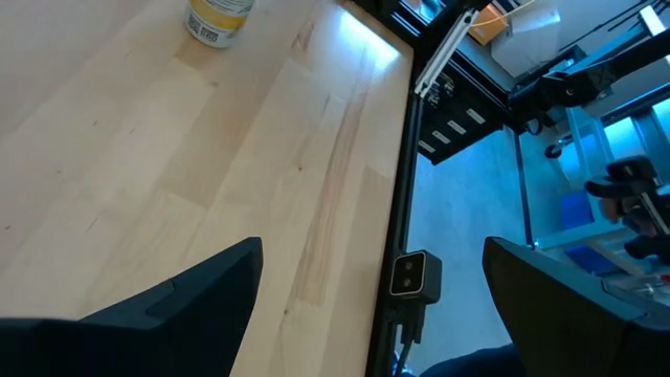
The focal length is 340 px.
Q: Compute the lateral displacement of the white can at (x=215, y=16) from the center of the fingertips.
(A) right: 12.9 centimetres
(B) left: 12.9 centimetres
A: B
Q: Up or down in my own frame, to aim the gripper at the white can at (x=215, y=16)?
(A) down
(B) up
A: B
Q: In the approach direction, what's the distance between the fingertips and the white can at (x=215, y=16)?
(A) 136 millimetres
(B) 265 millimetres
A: B
